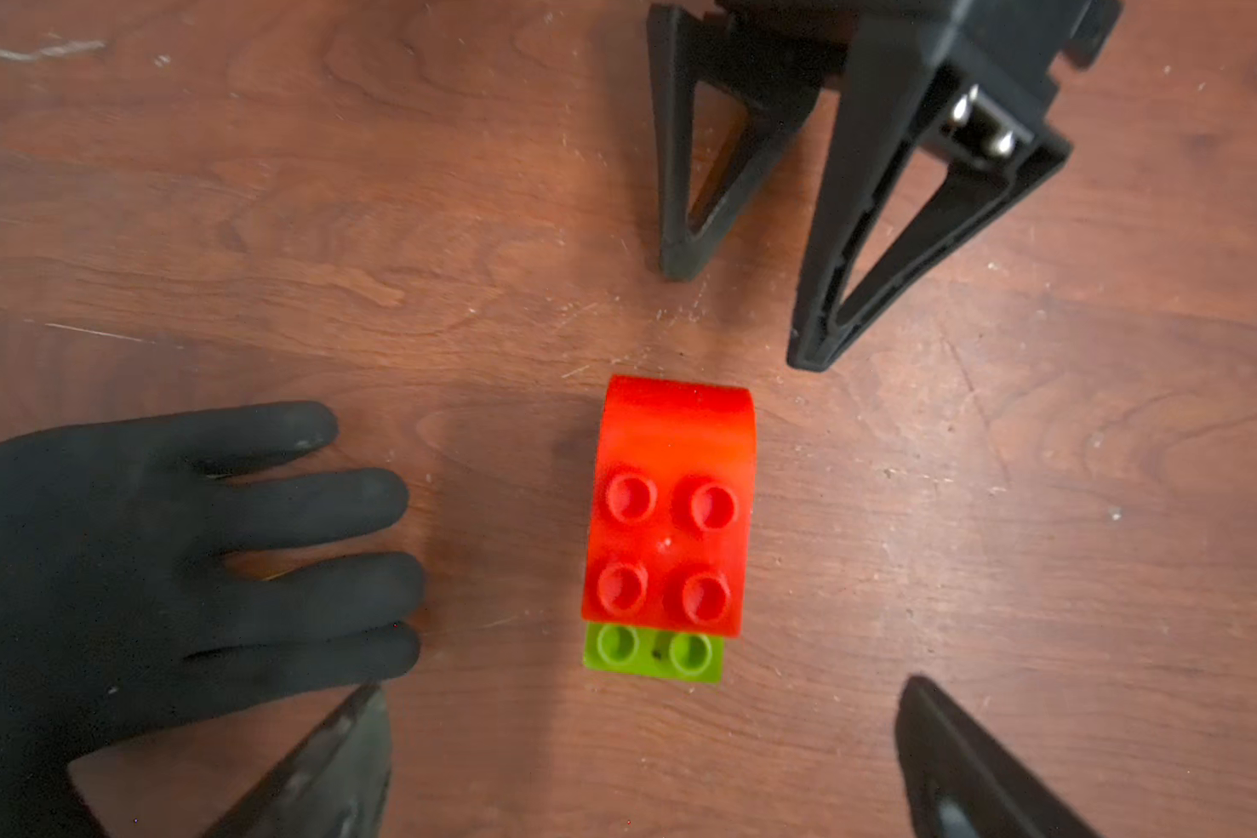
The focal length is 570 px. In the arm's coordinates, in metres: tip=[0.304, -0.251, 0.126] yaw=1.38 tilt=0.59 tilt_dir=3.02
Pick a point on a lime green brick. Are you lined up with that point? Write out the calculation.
Lime green brick: pixel (630, 650)
Spot straight below the gripper: (656, 642)
Gap right in the image ≈ -0.007 m
Gap up in the image ≈ -0.005 m
Image right, in the arm's axes = (cos(yaw), sin(yaw)) = (cos(1.38), sin(1.38)) = (0.190, 0.982)
Image up, in the arm's axes = (-sin(yaw), cos(yaw)) = (-0.982, 0.190)
Move = gap right * image right + gap up * image up = -0.007 * (0.190, 0.982) + (-0.005) * (-0.982, 0.190) = (0.004, -0.008) m
Target = tip + move = (0.304, -0.251) + (0.004, -0.008) = (0.308, -0.259) m
Length of the move = sqrt(0.004^2 + (-0.008)^2) = 0.009 m
Lined up (within 0.02 m)? 0.009 < 0.02, so yes
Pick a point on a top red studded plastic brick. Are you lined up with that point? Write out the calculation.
Top red studded plastic brick: pixel (675, 430)
Spot straight below the gripper: (656, 642)
Gap right in the image ≈ 0.004 m
Gap up in the image ≈ 0.041 m
Image right, in the arm's axes = (cos(yaw), sin(yaw)) = (cos(1.38), sin(1.38)) = (0.190, 0.982)
Image up, in the arm's axes = (-sin(yaw), cos(yaw)) = (-0.982, 0.190)
Move = gap right * image right + gap up * image up = 0.004 * (0.190, 0.982) + 0.041 * (-0.982, 0.190) = (-0.040, 0.012) m
Target = tip + move = (0.304, -0.251) + (-0.040, 0.012) = (0.264, -0.239) m
Length of the move = sqrt((-0.040)^2 + 0.012^2) = 0.042 m
Lined up (within 0.02 m)? 0.042 >= 0.02, so no
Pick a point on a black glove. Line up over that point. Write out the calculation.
Black glove: pixel (74, 629)
Spot straight below the gripper: (656, 642)
Gap right in the image ≈ -0.187 m
Gap up in the image ≈ -0.015 m (measured parallel to the ground, though from here the point appears above the landing spot)
Image right, in the arm's axes = (cos(yaw), sin(yaw)) = (cos(1.38), sin(1.38)) = (0.190, 0.982)
Image up, in the arm's axes = (-sin(yaw), cos(yaw)) = (-0.982, 0.190)
Move = gap right * image right + gap up * image up = -0.187 * (0.190, 0.982) + (-0.015) * (-0.982, 0.190) = (-0.021, -0.186) m
Target = tip + move = (0.304, -0.251) + (-0.021, -0.186) = (0.283, -0.437) m
Length of the move = sqrt((-0.021)^2 + (-0.186)^2) = 0.187 m
Lined up before moving (within 0.02 m)? 0.187 >= 0.02, so no
